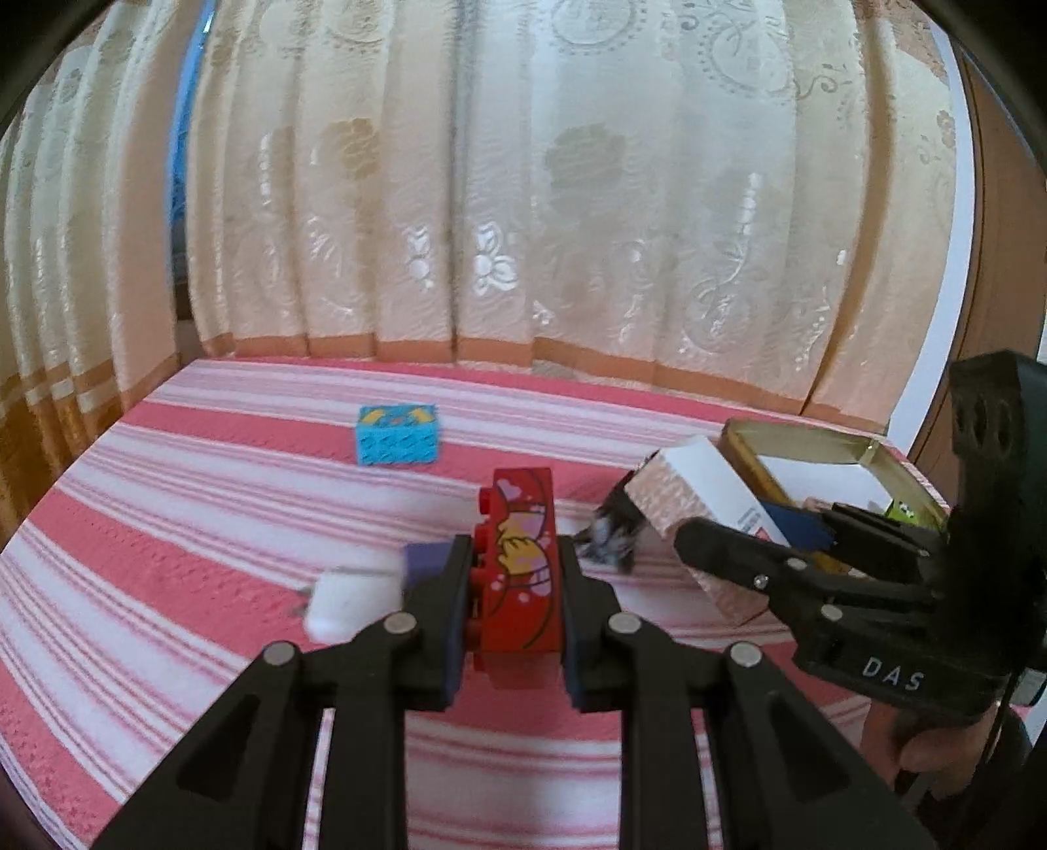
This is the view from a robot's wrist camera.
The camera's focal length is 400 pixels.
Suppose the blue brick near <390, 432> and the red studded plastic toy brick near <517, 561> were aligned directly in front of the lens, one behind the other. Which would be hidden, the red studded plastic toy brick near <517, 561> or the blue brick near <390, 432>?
the blue brick
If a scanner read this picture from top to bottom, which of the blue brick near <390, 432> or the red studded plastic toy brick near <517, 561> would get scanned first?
the blue brick
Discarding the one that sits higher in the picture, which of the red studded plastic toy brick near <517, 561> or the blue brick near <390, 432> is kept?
the red studded plastic toy brick
